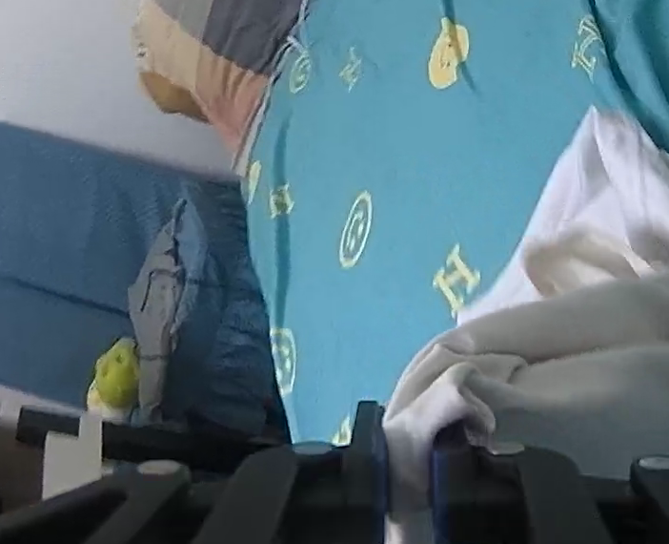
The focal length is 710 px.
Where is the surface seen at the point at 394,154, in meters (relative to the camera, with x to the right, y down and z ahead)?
(0.057, -0.113, 0.672)

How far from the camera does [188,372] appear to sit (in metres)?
1.32

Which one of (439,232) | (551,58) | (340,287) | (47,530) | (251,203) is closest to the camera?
(47,530)

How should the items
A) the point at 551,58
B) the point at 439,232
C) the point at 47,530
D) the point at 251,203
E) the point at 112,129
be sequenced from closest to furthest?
the point at 47,530, the point at 551,58, the point at 439,232, the point at 251,203, the point at 112,129

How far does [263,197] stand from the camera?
3.278ft

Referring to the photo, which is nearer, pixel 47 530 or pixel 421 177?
pixel 47 530

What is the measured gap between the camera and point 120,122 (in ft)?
4.91

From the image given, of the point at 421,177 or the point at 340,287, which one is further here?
the point at 340,287

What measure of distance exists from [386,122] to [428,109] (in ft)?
0.26

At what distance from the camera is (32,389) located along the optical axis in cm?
172.0

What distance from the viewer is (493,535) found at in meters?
0.09

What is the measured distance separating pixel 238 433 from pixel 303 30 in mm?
825

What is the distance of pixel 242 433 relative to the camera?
1.44 m

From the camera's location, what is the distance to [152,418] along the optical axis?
1.33m

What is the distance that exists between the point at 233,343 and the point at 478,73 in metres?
0.88

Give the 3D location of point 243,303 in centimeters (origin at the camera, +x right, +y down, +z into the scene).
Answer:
(-17.0, 5.9, 131.5)

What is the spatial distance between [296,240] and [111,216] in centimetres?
84.4

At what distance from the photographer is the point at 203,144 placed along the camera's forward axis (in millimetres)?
1569

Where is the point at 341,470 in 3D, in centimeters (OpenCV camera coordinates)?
(0.1, 2.9, 10.1)

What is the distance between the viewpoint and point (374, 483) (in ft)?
0.33

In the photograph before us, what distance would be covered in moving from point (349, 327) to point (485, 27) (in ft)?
1.01

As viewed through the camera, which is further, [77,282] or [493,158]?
[77,282]

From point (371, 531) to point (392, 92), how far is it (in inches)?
25.58
